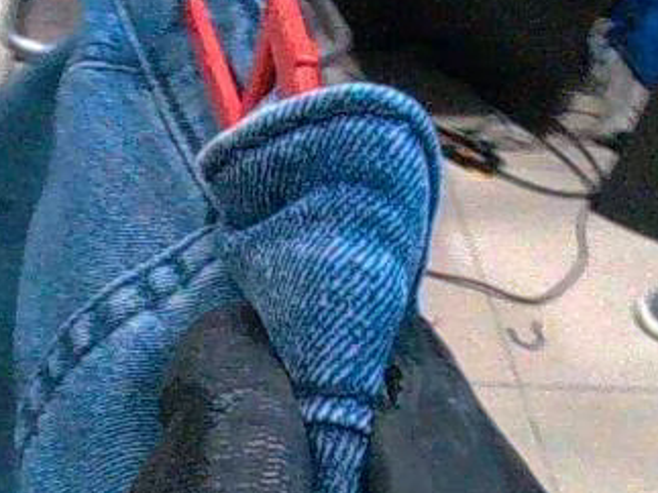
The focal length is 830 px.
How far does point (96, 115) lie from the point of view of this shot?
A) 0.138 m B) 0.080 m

A

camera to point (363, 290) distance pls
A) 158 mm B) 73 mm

B

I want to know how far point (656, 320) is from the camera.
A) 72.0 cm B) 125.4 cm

B

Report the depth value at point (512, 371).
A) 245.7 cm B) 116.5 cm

B

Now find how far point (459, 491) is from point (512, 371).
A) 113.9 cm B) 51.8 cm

A

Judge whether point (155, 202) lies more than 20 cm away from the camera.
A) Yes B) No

B

